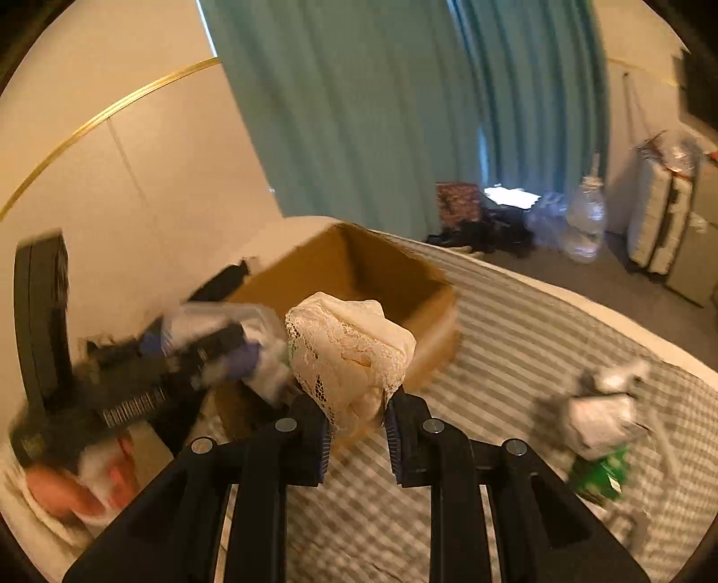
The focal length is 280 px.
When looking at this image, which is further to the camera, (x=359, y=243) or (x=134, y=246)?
(x=134, y=246)

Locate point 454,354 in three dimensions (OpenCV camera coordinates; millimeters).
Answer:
(133, 78, 363)

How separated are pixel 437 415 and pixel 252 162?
0.738 m

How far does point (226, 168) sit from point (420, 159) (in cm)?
93.0

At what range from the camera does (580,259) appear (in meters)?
1.102

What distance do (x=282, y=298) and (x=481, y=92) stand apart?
187.9 cm

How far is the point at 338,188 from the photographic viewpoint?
0.963 meters

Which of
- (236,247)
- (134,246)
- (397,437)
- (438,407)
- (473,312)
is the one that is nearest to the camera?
(397,437)

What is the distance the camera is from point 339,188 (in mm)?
966

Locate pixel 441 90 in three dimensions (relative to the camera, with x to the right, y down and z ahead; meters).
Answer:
(0.461, -1.161, 1.169)

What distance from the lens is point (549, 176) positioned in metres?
1.420

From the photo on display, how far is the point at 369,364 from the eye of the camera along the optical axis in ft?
0.290

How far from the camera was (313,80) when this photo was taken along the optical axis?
698mm

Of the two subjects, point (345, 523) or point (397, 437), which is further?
point (345, 523)

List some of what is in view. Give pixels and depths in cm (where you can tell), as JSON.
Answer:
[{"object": "green packet", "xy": [601, 475]}, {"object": "checked cover", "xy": [516, 341], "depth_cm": 33.9}, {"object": "box", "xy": [359, 264], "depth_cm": 43.7}, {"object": "cream lace cloth", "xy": [350, 350]}, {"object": "blurred white packet", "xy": [597, 417]}]

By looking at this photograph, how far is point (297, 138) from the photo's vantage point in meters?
0.783

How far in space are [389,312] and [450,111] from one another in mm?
1490

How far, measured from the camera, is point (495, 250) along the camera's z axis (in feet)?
4.494
